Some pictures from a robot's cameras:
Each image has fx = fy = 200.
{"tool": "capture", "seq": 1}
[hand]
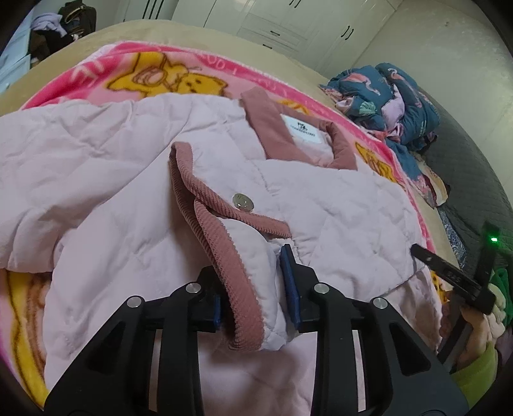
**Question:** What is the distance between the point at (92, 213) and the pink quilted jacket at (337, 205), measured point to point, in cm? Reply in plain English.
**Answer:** A string stretched from the point at (92, 213) to the pink quilted jacket at (337, 205) would measure 21.0 centimetres.

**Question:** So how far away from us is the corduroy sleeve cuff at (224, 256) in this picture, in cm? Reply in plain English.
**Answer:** The depth of the corduroy sleeve cuff at (224, 256) is 8.8 centimetres.

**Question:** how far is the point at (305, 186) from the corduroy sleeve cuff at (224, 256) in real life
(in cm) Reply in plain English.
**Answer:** The distance separating the corduroy sleeve cuff at (224, 256) and the point at (305, 186) is roughly 12.2 centimetres.

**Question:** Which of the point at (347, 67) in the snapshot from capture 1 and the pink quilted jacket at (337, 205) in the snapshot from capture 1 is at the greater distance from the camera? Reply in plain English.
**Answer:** When the point at (347, 67) in the snapshot from capture 1 and the pink quilted jacket at (337, 205) in the snapshot from capture 1 are compared by camera distance, the farther is the point at (347, 67) in the snapshot from capture 1.

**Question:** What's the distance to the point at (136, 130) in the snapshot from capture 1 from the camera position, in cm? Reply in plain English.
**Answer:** Looking through the camera, the point at (136, 130) in the snapshot from capture 1 is about 14.9 centimetres away.

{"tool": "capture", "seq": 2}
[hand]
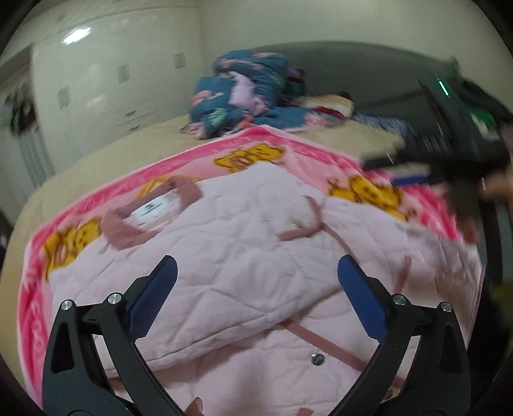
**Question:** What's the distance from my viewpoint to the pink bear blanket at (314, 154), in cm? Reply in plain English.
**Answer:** Seen from the camera, the pink bear blanket at (314, 154) lies at a depth of 60.5 centimetres.

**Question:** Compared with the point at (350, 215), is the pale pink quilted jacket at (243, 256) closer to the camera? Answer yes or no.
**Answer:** Yes

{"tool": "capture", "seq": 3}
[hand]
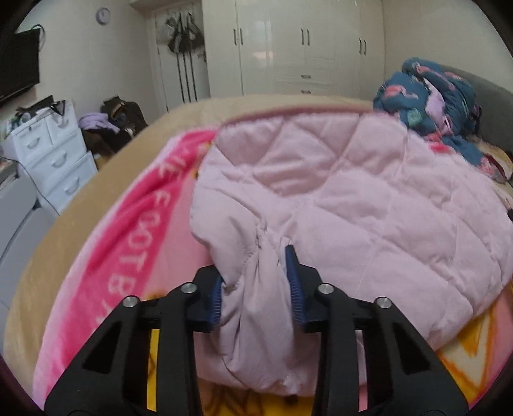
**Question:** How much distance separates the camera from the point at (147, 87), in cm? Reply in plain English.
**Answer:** Judging by eye, the point at (147, 87) is 226.4 centimetres from the camera.

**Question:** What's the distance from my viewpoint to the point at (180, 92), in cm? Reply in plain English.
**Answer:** The camera is separated from the point at (180, 92) by 259.0 centimetres.

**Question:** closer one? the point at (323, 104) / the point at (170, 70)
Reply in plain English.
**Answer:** Of the point at (323, 104) and the point at (170, 70), nearest the camera position is the point at (323, 104).

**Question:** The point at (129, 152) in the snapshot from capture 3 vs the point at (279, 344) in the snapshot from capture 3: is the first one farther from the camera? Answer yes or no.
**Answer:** Yes

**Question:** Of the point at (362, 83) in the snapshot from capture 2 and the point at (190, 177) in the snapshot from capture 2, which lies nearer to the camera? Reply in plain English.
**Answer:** For the point at (362, 83) in the snapshot from capture 2 versus the point at (190, 177) in the snapshot from capture 2, closer to the camera is the point at (190, 177) in the snapshot from capture 2.

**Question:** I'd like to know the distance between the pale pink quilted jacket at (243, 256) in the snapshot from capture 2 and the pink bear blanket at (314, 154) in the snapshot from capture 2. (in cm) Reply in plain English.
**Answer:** The pale pink quilted jacket at (243, 256) in the snapshot from capture 2 and the pink bear blanket at (314, 154) in the snapshot from capture 2 sit about 48.0 centimetres from each other.

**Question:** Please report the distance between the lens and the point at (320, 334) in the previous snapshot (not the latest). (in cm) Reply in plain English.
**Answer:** Along the camera's viewing axis, the point at (320, 334) in the previous snapshot (not the latest) is 17.3 centimetres out.

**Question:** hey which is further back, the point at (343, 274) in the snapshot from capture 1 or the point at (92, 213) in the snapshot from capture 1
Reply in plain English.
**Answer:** Comparing the point at (92, 213) in the snapshot from capture 1 and the point at (343, 274) in the snapshot from capture 1, the more distant object is the point at (343, 274) in the snapshot from capture 1.

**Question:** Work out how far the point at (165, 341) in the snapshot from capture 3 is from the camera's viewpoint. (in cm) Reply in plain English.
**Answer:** The point at (165, 341) in the snapshot from capture 3 has a depth from the camera of 4.7 centimetres.

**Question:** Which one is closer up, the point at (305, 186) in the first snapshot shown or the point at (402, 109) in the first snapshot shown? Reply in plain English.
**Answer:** From the camera's viewpoint, the closer of the point at (305, 186) in the first snapshot shown and the point at (402, 109) in the first snapshot shown is the point at (305, 186) in the first snapshot shown.

